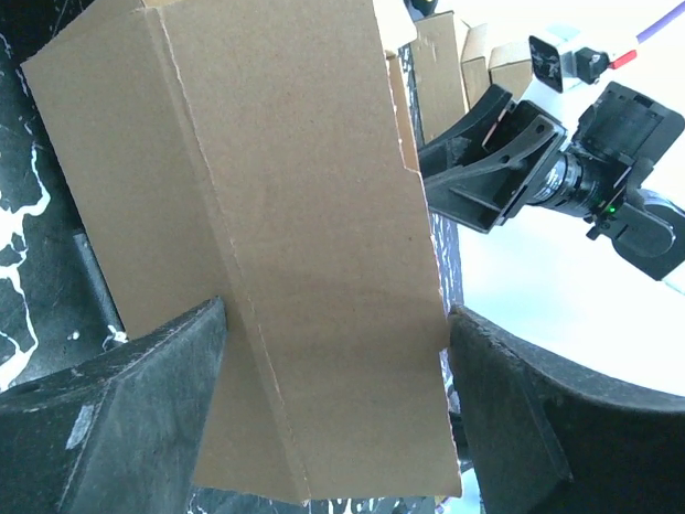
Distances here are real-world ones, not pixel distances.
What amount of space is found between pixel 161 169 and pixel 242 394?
0.081 m

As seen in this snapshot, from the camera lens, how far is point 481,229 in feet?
1.245

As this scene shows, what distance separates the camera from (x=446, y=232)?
695mm

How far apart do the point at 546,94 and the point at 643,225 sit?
15.2cm

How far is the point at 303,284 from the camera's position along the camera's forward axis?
0.136m

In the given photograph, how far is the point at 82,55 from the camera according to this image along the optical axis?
0.434 feet

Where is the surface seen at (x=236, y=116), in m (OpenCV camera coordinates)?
(-0.031, -0.041, 0.124)

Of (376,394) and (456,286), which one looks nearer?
(376,394)

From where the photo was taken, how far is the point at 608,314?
2.429 feet

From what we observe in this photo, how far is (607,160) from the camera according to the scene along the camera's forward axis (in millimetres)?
414

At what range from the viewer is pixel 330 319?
0.138 m

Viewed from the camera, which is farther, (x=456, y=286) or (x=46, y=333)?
(x=456, y=286)

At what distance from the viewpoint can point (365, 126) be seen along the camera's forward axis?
0.119 meters

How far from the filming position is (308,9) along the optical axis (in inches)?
4.42

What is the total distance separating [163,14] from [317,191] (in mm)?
65

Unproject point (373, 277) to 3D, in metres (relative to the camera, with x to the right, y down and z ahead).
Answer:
(0.009, 0.006, 0.131)

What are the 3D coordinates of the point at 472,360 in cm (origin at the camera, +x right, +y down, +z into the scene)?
(3.6, 2.8, 11.9)

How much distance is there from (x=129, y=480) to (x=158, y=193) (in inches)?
3.42

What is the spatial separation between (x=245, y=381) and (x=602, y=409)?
117 millimetres

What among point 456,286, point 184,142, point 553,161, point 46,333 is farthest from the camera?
point 456,286

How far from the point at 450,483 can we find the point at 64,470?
0.121 meters

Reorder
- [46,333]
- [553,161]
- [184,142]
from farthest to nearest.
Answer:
[553,161], [46,333], [184,142]

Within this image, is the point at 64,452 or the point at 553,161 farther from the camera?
the point at 553,161
